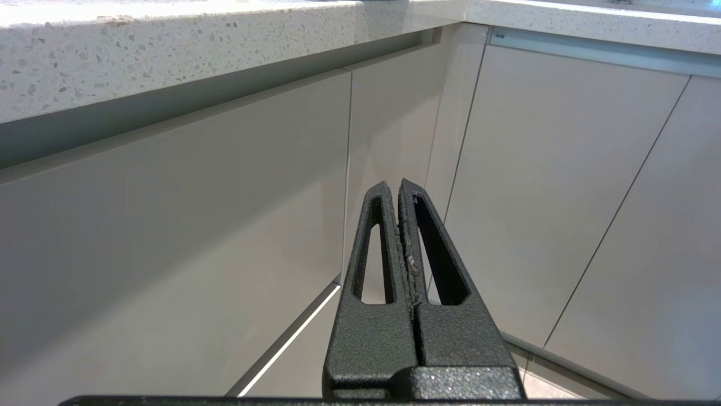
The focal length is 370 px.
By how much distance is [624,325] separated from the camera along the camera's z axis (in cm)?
79.1

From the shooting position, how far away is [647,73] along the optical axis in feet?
1.879

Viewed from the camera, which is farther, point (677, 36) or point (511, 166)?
point (511, 166)

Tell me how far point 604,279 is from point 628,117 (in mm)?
347

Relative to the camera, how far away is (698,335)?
2.350 ft

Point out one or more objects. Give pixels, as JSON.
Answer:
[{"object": "speckled white stone worktop", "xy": [169, 34]}, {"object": "plain grey handleless cabinet fronts", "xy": [225, 186]}]

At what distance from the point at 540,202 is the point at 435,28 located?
41.2 centimetres

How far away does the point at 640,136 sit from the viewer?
24.25 inches

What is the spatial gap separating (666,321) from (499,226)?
0.376 m

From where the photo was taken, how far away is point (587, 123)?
646 mm

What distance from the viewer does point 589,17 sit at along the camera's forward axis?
548 mm

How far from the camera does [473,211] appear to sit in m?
0.846

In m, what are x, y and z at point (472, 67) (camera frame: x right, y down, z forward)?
(0.217, -0.266, 0.696)

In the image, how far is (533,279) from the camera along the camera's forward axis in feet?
2.796

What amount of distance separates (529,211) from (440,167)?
8.27 inches

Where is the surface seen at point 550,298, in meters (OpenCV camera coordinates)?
(0.449, 0.213, 0.853)
